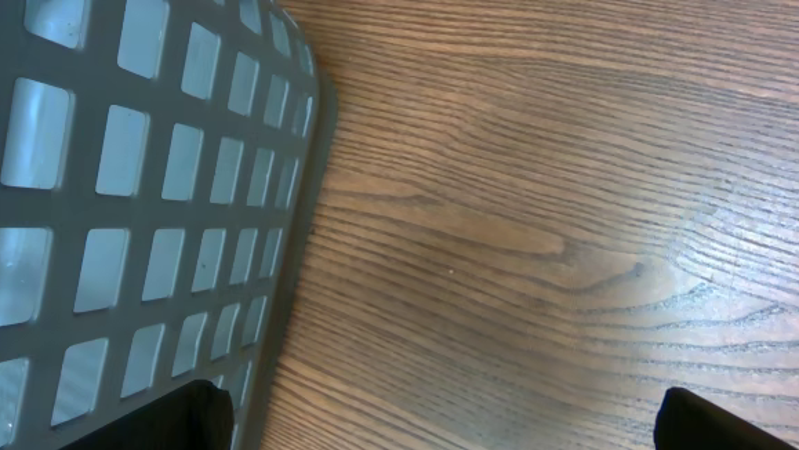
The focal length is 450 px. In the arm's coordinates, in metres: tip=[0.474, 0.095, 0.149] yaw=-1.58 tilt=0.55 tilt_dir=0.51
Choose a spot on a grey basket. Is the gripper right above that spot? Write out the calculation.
Grey basket: pixel (166, 98)
Spot straight below the gripper: (519, 317)
Offset right in the picture ≈ -0.094 m
Offset up in the picture ≈ 0.081 m
Picture right, in the arm's axes = (cos(yaw), sin(yaw)) = (cos(-1.58), sin(-1.58)) = (-0.009, -1.000)
Picture up, in the arm's axes = (-sin(yaw), cos(yaw)) = (1.000, -0.009)
Move = offset right × picture right + offset up × picture up = -0.094 × (-0.009, -1.000) + 0.081 × (1.000, -0.009) = (0.082, 0.093) m
Target = tip + move = (0.474, 0.095) + (0.082, 0.093) = (0.556, 0.188) m
Distance to move = √(0.082² + 0.093²) = 0.124 m
Lined up (within 0.02 m)? 0.124 ≥ 0.02, so no
